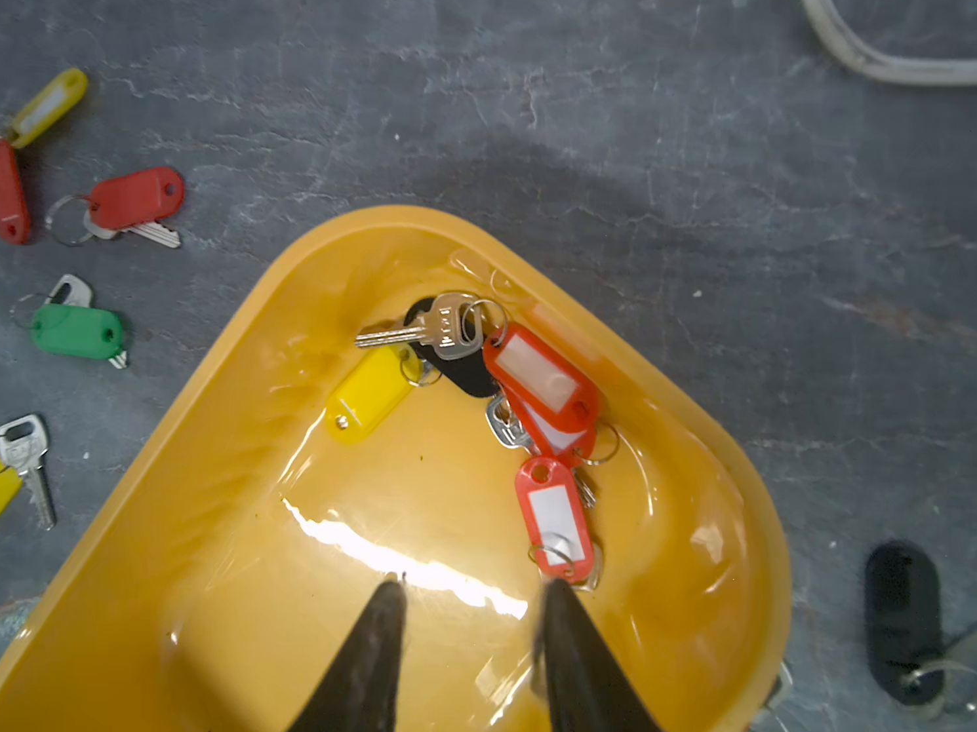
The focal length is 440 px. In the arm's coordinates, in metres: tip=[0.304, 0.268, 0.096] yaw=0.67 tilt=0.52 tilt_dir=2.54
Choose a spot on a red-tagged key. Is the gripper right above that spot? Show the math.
Red-tagged key: at (545, 478)
Where the gripper would land: (510, 483)
Gap right in the picture ≈ 0.014 m
Gap up in the picture ≈ 0.004 m
Picture right, in the arm's axes = (cos(yaw), sin(yaw)) = (cos(0.67), sin(0.67)) = (0.784, 0.621)
Picture up, in the arm's axes = (-sin(yaw), cos(yaw)) = (-0.621, 0.784)
Move = gap right × picture right + gap up × picture up = 0.014 × (0.784, 0.621) + 0.004 × (-0.621, 0.784) = (0.008, 0.012) m
Target = tip + move = (0.304, 0.268) + (0.008, 0.012) = (0.312, 0.280) m
Distance to move = √(0.008² + 0.012²) = 0.014 m
Lined up (within 0.02 m)? 0.014 < 0.02, so yes
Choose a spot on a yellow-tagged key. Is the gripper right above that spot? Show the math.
Yellow-tagged key: at (59, 95)
Where the gripper would land: (510, 483)
Gap right in the picture ≈ -0.218 m
Gap up in the picture ≈ 0.163 m
Picture right, in the arm's axes = (cos(yaw), sin(yaw)) = (cos(0.67), sin(0.67)) = (0.784, 0.621)
Picture up, in the arm's axes = (-sin(yaw), cos(yaw)) = (-0.621, 0.784)
Move = gap right × picture right + gap up × picture up = -0.218 × (0.784, 0.621) + 0.163 × (-0.621, 0.784) = (-0.272, -0.008) m
Target = tip + move = (0.304, 0.268) + (-0.272, -0.008) = (0.032, 0.260) m
Distance to move = √((-0.272)² + (-0.008)²) = 0.272 m
Lined up (within 0.02 m)? 0.272 ≥ 0.02, so no
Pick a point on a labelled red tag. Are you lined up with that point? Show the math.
Labelled red tag: at (134, 199)
Where the gripper would land: (510, 483)
Gap right in the picture ≈ -0.178 m
Gap up in the picture ≈ 0.115 m
Picture right, in the arm's axes = (cos(yaw), sin(yaw)) = (cos(0.67), sin(0.67)) = (0.784, 0.621)
Picture up, in the arm's axes = (-sin(yaw), cos(yaw)) = (-0.621, 0.784)
Move = gap right × picture right + gap up × picture up = -0.178 × (0.784, 0.621) + 0.115 × (-0.621, 0.784) = (-0.211, -0.020) m
Target = tip + move = (0.304, 0.268) + (-0.211, -0.020) = (0.093, 0.248) m
Distance to move = √((-0.211)² + (-0.020)²) = 0.212 m
Lined up (within 0.02 m)? 0.212 ≥ 0.02, so no
